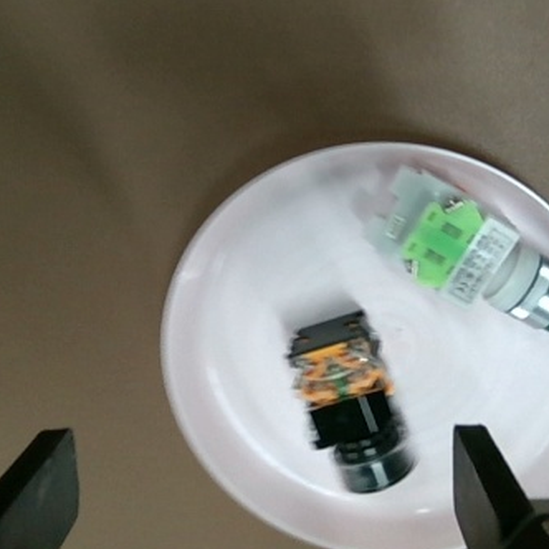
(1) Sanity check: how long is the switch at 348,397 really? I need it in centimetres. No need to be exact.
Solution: 7cm.
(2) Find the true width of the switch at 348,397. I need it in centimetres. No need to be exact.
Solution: 3cm.
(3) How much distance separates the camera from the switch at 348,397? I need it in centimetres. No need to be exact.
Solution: 25cm.
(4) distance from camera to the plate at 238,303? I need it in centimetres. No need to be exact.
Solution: 28cm.
